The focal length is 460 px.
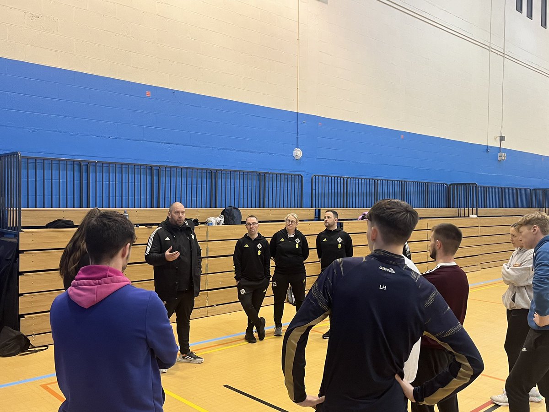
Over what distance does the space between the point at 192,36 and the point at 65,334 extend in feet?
27.4

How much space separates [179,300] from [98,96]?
4.24 m

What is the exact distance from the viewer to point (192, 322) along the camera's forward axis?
7.69 meters

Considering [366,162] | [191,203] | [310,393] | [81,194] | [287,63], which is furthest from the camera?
[366,162]

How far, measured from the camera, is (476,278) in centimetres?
1262

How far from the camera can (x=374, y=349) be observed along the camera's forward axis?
1950 millimetres

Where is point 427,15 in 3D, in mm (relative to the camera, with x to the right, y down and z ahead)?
(4679, -5844, 14180)

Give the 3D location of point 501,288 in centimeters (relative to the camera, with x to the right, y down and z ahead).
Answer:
(547, 198, 1114)

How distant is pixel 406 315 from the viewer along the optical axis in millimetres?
1931

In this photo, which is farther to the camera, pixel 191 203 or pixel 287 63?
pixel 287 63

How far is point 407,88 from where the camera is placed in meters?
13.8

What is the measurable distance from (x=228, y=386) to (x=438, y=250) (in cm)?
286

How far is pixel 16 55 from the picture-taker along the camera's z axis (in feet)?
23.3

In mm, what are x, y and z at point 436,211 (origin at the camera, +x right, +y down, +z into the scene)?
(4911, 160, 14039)

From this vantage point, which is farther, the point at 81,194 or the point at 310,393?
the point at 81,194

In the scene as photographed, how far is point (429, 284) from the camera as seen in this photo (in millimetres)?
2012

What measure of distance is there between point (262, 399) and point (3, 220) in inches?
184

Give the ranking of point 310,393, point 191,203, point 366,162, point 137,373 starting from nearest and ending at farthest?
point 137,373
point 310,393
point 191,203
point 366,162

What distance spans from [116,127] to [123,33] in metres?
1.67

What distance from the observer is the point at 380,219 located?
6.72 feet

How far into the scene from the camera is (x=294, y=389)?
205 centimetres

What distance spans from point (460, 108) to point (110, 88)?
12056mm

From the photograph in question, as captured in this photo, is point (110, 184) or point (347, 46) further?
point (347, 46)
